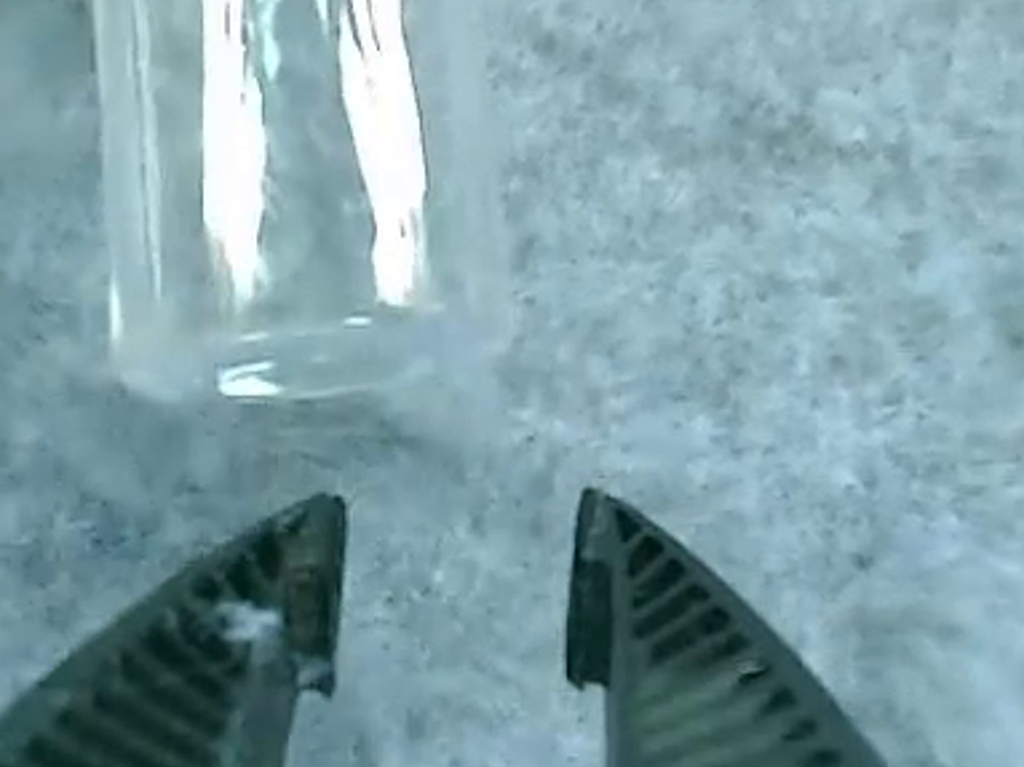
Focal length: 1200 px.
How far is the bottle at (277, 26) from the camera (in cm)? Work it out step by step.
Real span ≈ 4.9 cm
Opposite edges: (96, 37), (478, 15)
Apparent span = √((478 - 96)² + (37 - 15)²) = 383 px
Distance = focal length · real span / apparent span = 1200 · 4.9 / 383 = 15.4 cm
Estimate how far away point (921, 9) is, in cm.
16.9
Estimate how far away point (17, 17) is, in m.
0.148
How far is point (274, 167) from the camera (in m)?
0.150
